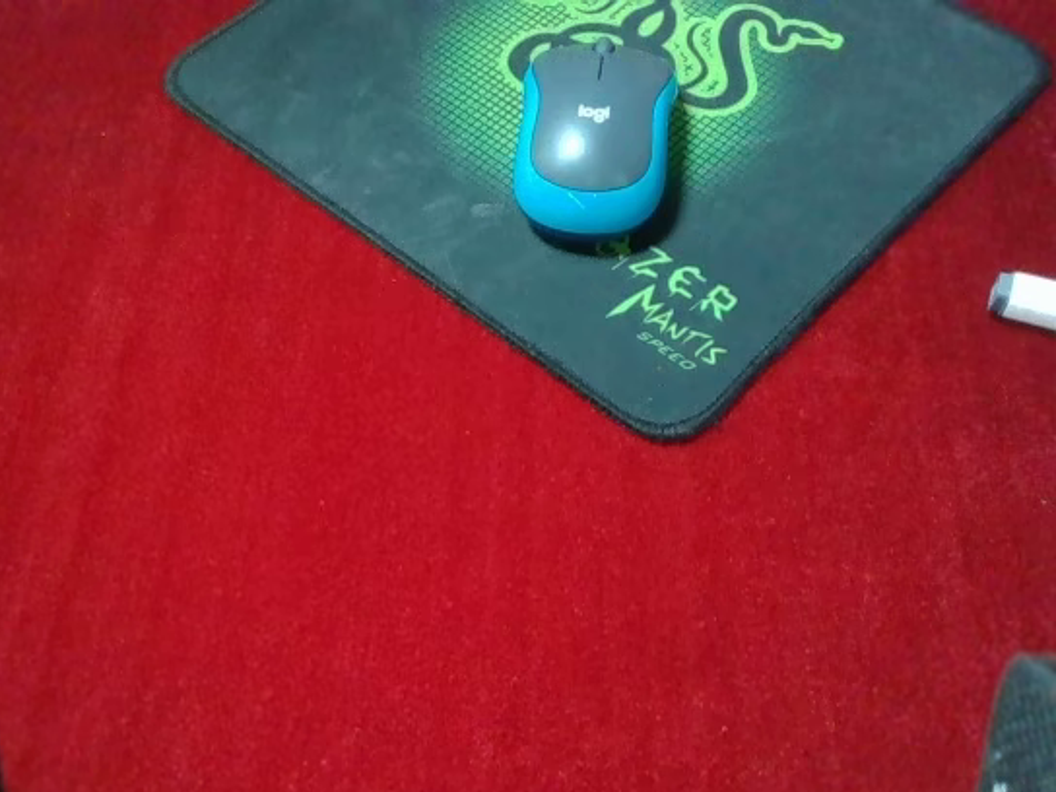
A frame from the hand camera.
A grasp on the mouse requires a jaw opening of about 5 cm.
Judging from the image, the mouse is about 8 cm long.
